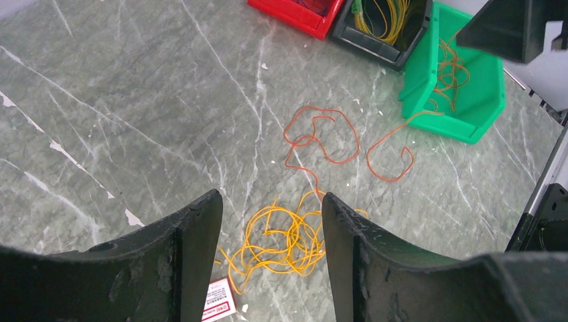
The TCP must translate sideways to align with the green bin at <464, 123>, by 26.6 cm right.
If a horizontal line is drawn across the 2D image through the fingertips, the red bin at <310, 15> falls above it.
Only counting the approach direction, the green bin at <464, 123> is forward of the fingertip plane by 22.7 cm.
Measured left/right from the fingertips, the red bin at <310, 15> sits 4.1 cm right.
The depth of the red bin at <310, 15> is 40.1 cm.
